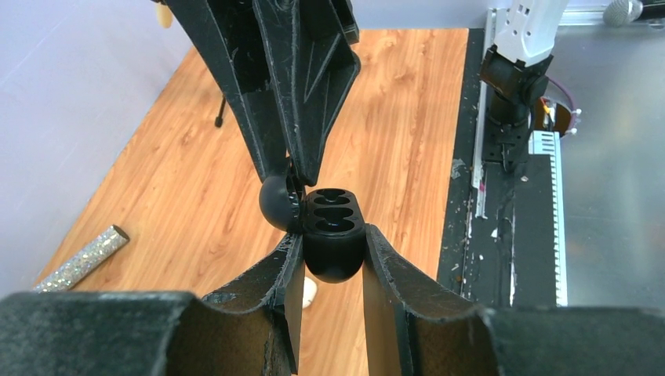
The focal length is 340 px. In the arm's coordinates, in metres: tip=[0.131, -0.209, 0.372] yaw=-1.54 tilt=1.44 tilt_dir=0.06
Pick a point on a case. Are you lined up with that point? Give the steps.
Case: pixel (333, 235)
Spot straight below the gripper: (335, 230)
Gap right in the picture ≈ 0.006 m
Gap up in the picture ≈ -0.014 m
Picture right, in the arm's axes = (cos(yaw), sin(yaw)) = (cos(-1.54), sin(-1.54)) = (0.031, -1.000)
Picture up, in the arm's axes = (-sin(yaw), cos(yaw)) = (1.000, 0.031)
Move = gap right * picture right + gap up * picture up = 0.006 * (0.031, -1.000) + (-0.014) * (1.000, 0.031) = (-0.014, -0.006) m
Goal = tip + move = (0.131, -0.209) + (-0.014, -0.006) = (0.117, -0.215) m
Length of the move = sqrt((-0.014)^2 + (-0.006)^2) = 0.015 m
Lined up (within 0.02 m)? 0.015 < 0.02, so yes
